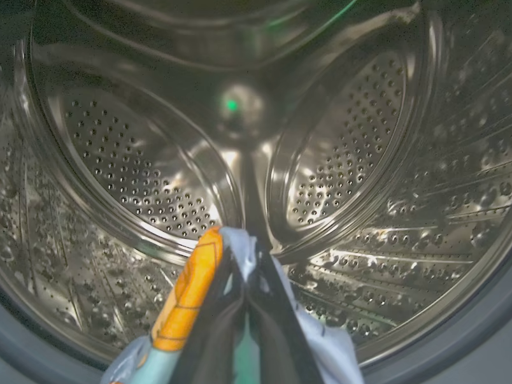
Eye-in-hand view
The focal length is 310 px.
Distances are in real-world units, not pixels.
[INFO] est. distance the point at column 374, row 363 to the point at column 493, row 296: 95 millimeters
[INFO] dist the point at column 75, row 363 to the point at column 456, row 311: 251 millimeters
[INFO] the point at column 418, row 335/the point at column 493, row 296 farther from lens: The point at column 418, row 335
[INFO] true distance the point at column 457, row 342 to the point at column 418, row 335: 29 millimeters
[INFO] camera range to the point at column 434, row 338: 214 millimeters
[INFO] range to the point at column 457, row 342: 200 millimeters
